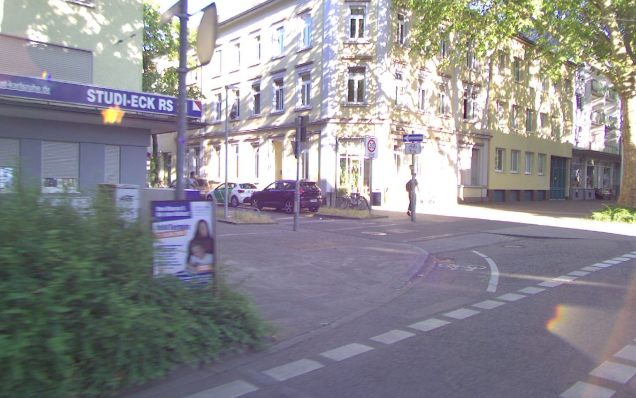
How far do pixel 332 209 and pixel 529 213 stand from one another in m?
10.5

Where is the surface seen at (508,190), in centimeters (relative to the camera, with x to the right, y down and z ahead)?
(1445, -66, 3679)

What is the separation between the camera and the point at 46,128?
14131 mm

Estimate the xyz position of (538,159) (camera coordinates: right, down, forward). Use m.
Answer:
(18.33, -3.25, 40.37)

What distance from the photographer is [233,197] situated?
87.7 feet

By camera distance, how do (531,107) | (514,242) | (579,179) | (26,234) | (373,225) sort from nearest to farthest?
(26,234)
(514,242)
(373,225)
(531,107)
(579,179)

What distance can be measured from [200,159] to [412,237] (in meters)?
26.1

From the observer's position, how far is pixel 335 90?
26.2 m

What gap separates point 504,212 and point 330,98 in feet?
35.5

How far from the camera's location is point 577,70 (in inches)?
1818

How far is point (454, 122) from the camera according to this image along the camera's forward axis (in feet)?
103

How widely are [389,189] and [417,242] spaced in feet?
44.2

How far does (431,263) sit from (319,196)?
532 inches

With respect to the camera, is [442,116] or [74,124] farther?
[442,116]

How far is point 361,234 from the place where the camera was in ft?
46.0

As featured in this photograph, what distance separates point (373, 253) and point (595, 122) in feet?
167

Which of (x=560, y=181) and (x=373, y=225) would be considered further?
(x=560, y=181)

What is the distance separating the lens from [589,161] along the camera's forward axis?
4883 cm

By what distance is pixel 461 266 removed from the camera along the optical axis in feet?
30.8

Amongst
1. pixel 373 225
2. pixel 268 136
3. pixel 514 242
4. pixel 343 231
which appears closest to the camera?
pixel 514 242

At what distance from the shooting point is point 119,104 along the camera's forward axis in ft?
47.1

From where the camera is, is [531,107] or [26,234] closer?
[26,234]

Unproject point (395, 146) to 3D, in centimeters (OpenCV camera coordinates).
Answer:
(444, -291, 2738)
